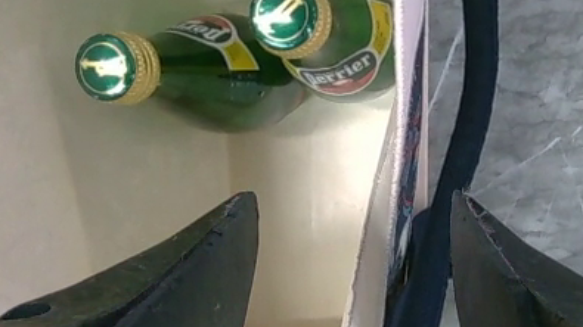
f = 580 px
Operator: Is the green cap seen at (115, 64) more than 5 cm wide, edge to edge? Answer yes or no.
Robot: No
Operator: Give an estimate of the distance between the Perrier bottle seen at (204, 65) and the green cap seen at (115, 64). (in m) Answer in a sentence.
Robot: In the real scene, the Perrier bottle seen at (204, 65) and the green cap seen at (115, 64) are separated by 0.053 m, point to point.
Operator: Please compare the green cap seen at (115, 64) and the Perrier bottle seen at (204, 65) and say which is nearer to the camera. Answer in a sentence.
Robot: When the green cap seen at (115, 64) and the Perrier bottle seen at (204, 65) are compared by distance to the camera, the closer is the green cap.
